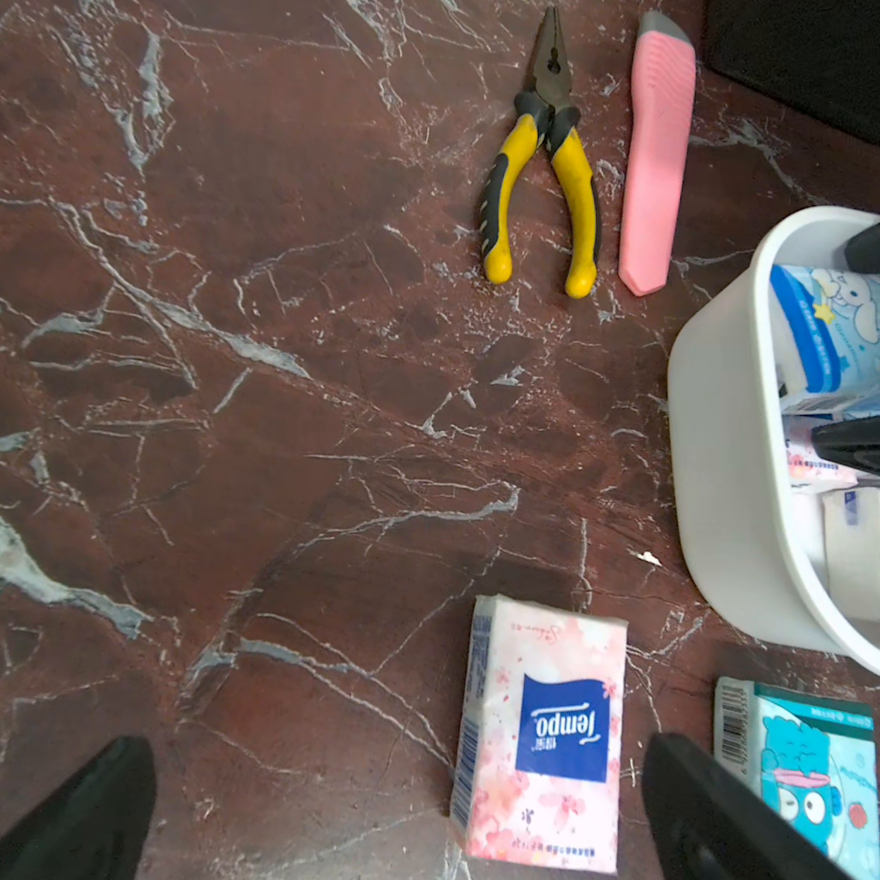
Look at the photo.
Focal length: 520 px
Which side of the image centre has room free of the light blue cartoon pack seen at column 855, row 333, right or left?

left

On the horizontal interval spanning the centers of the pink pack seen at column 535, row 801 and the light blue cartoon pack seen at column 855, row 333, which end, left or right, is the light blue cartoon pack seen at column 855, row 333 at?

right

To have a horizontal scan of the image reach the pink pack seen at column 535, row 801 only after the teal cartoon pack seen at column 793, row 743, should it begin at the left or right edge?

right

